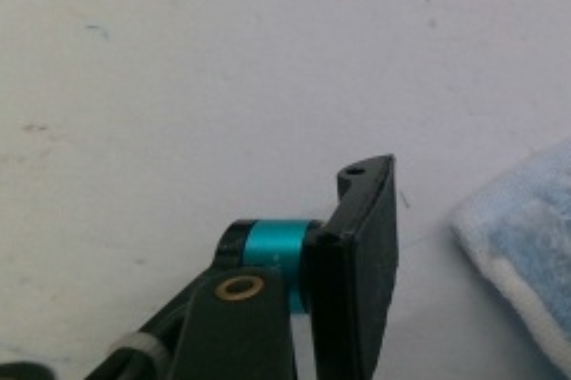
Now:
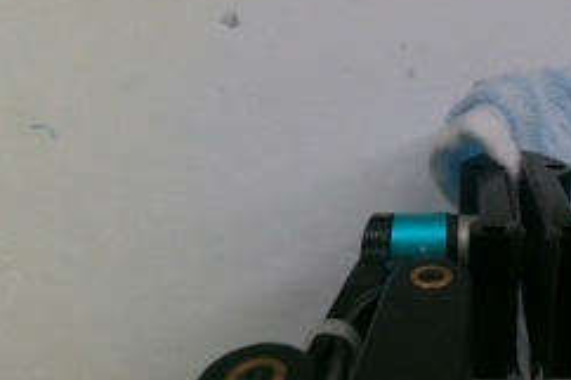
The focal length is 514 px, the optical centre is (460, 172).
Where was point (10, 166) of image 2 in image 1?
[67, 57]
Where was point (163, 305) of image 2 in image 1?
[195, 186]
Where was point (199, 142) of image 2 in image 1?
[236, 57]
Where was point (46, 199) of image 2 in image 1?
[96, 87]
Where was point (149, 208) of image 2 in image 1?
[188, 106]
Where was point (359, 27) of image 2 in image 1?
out of view
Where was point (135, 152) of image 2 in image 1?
[178, 58]
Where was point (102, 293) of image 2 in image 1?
[142, 170]
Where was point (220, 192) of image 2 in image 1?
[252, 100]
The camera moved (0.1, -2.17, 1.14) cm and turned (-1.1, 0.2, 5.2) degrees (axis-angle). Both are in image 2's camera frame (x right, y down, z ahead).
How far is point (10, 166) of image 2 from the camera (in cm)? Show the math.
In image 1: (67, 57)
Lens distortion: small
Without the rotation = (67, 57) rotated by (1.1, -0.2, -5.2) degrees = (53, 83)
Disparity in y = 83 - 166 = -83 px
Pixels from centre = 83 - 172 = -89 px
Depth = (focal length * move down - pixels from centre * move ahead) / disparity = (514 * (-2.17) - (-89) * 1.14) / (-83) = (-1115.38 - (-101.46)) / (-83) = -1013.92 / (-83) = 12.2 cm
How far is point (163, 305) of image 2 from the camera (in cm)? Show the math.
In image 1: (195, 186)
Lens distortion: small
Without the rotation = (195, 186) rotated by (1.1, -0.2, -5.2) degrees = (195, 200)
Disparity in y = 200 - 305 = -105 px
Pixels from centre = 200 - 172 = 28 px
Depth = (focal length * move down - pixels from centre * move ahead) / disparity = (514 * (-2.17) - 28 * 1.14) / (-105) = (-1115.38 - 31.92) / (-105) = -1147.3 / (-105) = 10.9 cm
